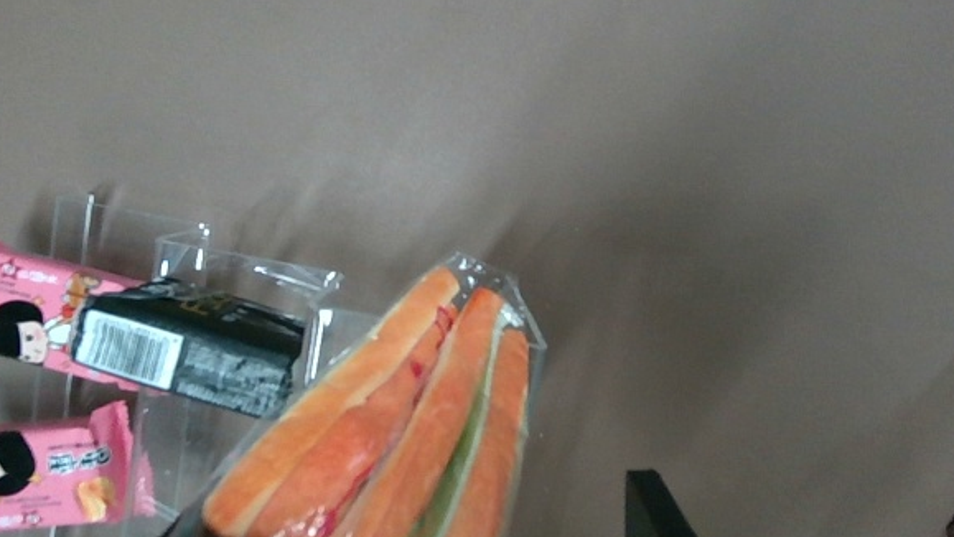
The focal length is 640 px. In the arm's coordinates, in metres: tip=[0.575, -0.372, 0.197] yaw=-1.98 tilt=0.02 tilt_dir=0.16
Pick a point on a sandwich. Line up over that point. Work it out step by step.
Sandwich: at (397, 473)
Where the gripper would land: (445, 477)
Error right in the picture: about -0.007 m
Error up in the picture: about 0.011 m
Picture right, in the arm's axes = (cos(yaw), sin(yaw)) = (cos(-1.98), sin(-1.98)) = (-0.398, -0.917)
Picture up, in the arm's axes = (-sin(yaw), cos(yaw)) = (0.917, -0.398)
Move = error right * picture right + error up * picture up = -0.007 * (-0.398, -0.917) + 0.011 * (0.917, -0.398) = (0.013, 0.002) m
New position = tip + move = (0.575, -0.372) + (0.013, 0.002) = (0.588, -0.370) m
Distance to move = sqrt(0.013^2 + 0.002^2) = 0.013 m
Lined up to begin with (within 0.02 m)? 0.013 < 0.02, so yes
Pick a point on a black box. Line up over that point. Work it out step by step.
Black box: at (191, 340)
Where the gripper would land: (445, 477)
Error right in the picture: about -0.090 m
Error up in the picture: about 0.021 m
Picture right, in the arm's axes = (cos(yaw), sin(yaw)) = (cos(-1.98), sin(-1.98)) = (-0.398, -0.917)
Picture up, in the arm's axes = (-sin(yaw), cos(yaw)) = (0.917, -0.398)
Move = error right * picture right + error up * picture up = -0.090 * (-0.398, -0.917) + 0.021 * (0.917, -0.398) = (0.055, 0.074) m
New position = tip + move = (0.575, -0.372) + (0.055, 0.074) = (0.630, -0.298) m
Distance to move = sqrt(0.055^2 + 0.074^2) = 0.092 m
Lined up to begin with (within 0.02 m)? 0.092 >= 0.02, so no
